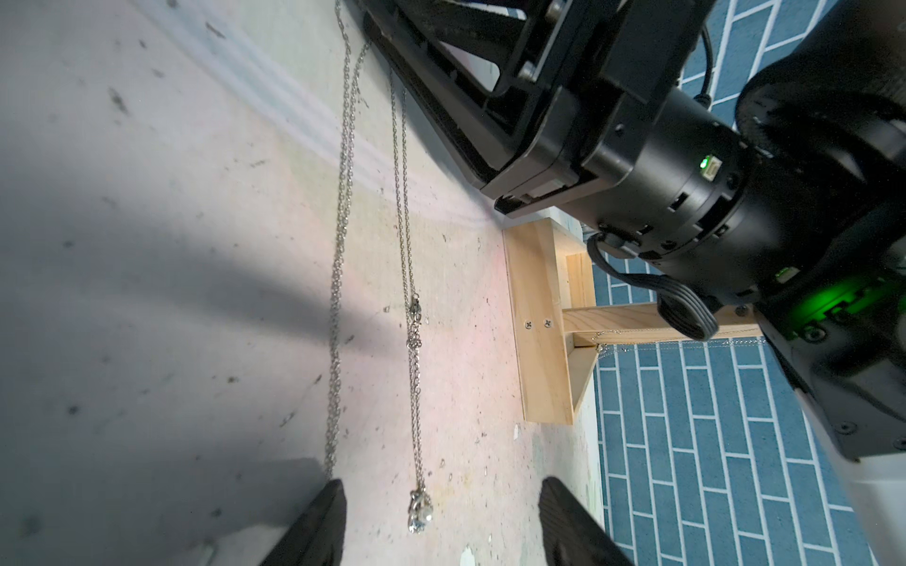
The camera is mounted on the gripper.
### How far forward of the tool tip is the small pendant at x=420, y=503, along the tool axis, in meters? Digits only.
0.022

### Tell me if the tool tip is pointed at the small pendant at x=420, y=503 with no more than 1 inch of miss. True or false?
False

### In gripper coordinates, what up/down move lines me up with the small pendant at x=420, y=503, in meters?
down: 0.044

